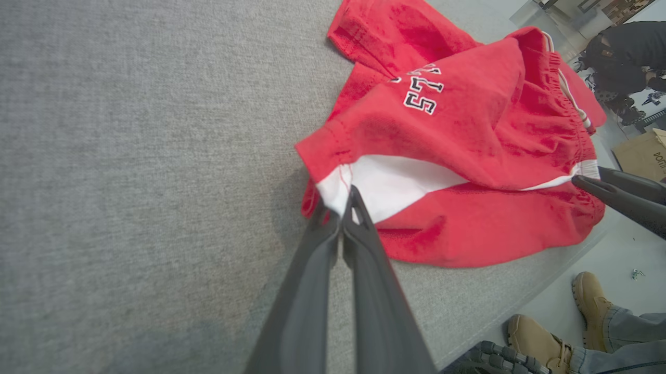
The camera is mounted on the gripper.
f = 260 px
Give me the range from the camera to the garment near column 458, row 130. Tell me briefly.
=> Measured from the camera, the garment near column 458, row 130 is 16.4 cm away.
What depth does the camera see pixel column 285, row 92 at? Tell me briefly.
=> From the lens, pixel column 285, row 92 is about 14.1 cm away.
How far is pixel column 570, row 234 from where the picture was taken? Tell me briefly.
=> Relative to the camera, pixel column 570, row 234 sits at a depth of 23.0 cm.
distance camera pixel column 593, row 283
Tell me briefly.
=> In camera coordinates, pixel column 593, row 283 has a depth of 80.4 cm.
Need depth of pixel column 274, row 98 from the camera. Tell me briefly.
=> Looking through the camera, pixel column 274, row 98 is about 13.7 cm away.
